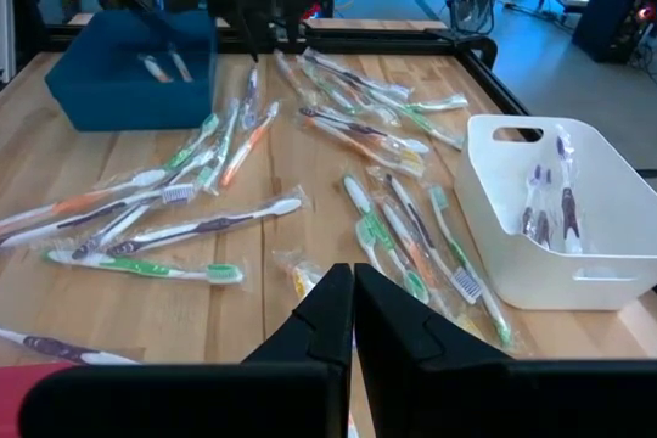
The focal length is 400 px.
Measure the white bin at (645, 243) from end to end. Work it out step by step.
Actual size ≈ 21.2 cm
Edges: (468, 130), (632, 300)
Apparent size = √((632 − 468)² + (300 − 130)²) = 236 px
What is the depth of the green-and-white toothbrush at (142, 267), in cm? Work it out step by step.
Actual size ≈ 17.8 cm
Edges: (45, 259), (244, 276)
Apparent size = √((244 − 45)² + (276 − 259)²) = 200 px
Depth = focal length × actual size / apparent size = 400 × 17.8 / 200 = 35.6 cm
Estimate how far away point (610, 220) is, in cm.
36.5
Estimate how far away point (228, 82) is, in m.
0.604
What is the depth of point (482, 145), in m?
0.428
